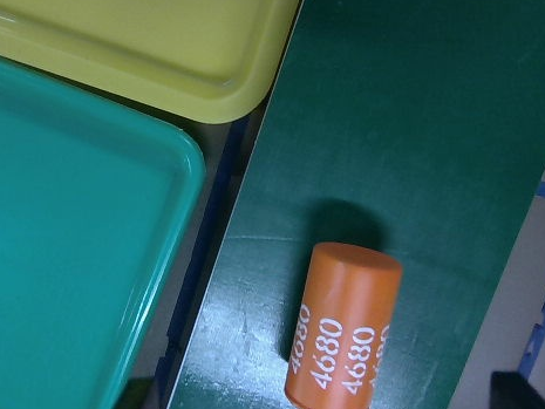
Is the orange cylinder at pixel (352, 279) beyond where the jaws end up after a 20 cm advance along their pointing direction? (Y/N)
N.

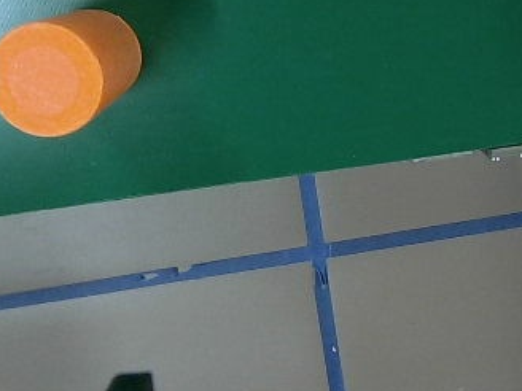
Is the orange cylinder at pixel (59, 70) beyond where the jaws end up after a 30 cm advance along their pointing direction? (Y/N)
N.

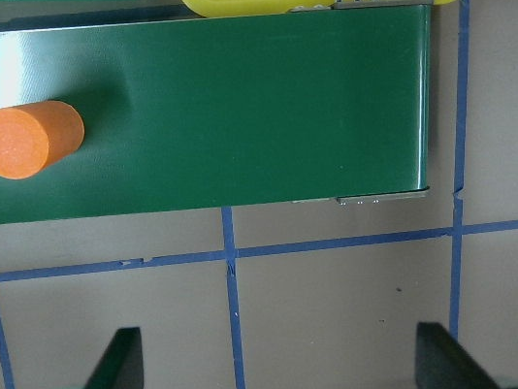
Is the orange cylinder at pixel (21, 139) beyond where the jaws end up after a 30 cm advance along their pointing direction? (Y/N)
N.

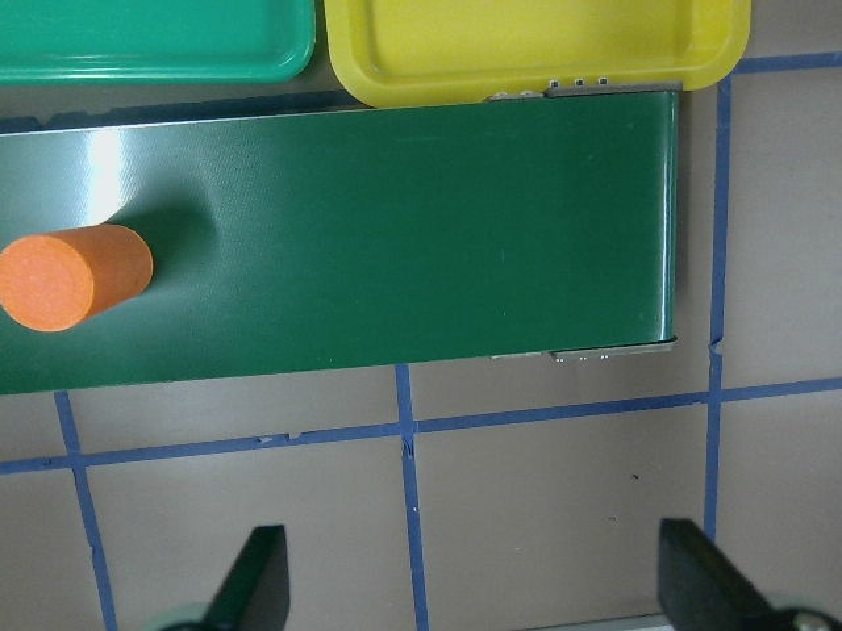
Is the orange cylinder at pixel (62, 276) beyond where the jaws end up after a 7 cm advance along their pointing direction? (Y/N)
Y.

